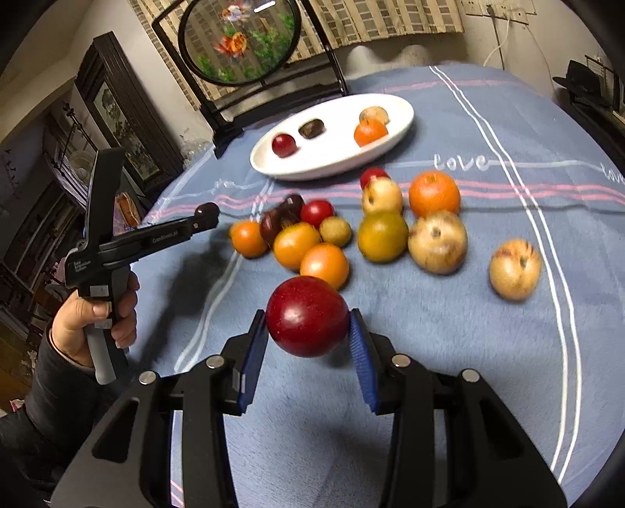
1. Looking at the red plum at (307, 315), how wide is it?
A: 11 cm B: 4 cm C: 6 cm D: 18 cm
B
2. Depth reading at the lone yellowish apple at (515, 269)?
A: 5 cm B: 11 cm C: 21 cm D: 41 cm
B
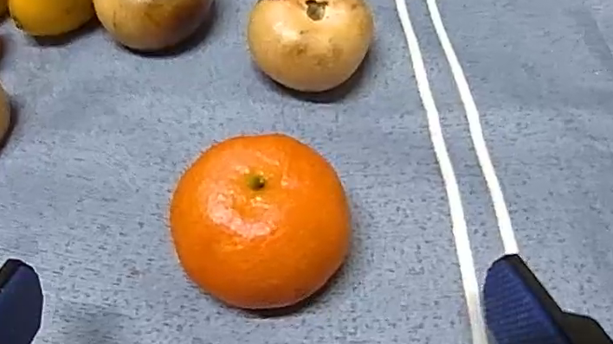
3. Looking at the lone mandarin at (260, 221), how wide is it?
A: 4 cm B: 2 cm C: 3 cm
A
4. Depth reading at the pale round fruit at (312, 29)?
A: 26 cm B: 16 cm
B
